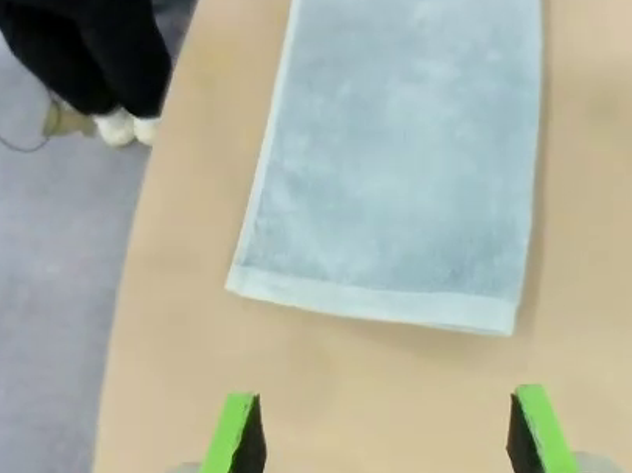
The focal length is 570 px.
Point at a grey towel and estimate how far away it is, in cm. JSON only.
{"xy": [391, 207], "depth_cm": 35.2}
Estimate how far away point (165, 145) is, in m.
0.371
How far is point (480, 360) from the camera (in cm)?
33.5
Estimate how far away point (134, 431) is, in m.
0.339
